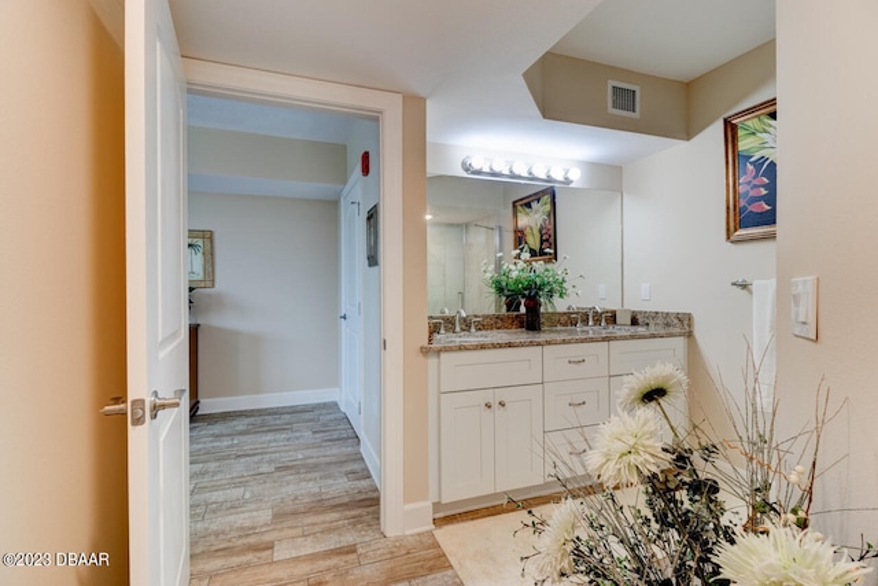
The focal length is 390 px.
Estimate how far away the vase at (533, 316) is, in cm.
260.4
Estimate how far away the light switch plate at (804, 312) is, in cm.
74.9
